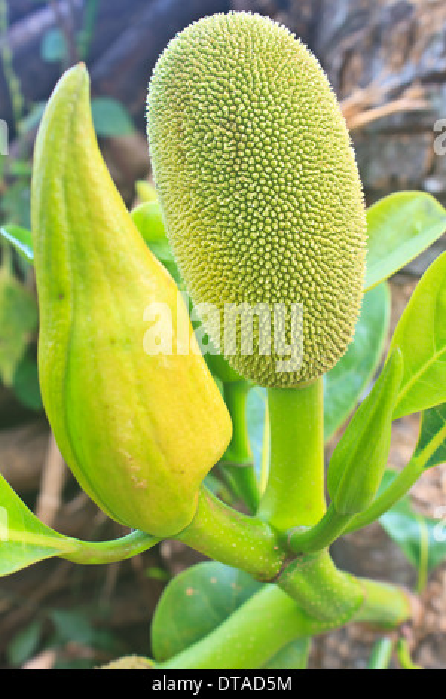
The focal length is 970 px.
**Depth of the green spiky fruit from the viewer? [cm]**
24.1

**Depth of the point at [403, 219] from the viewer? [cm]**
33.9

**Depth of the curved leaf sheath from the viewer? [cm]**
22.0

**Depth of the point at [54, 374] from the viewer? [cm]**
22.5

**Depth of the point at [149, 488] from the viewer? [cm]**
23.1

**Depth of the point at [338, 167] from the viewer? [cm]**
24.9

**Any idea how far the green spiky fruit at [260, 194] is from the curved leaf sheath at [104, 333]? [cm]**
5.5

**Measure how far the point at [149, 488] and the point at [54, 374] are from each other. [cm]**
3.5

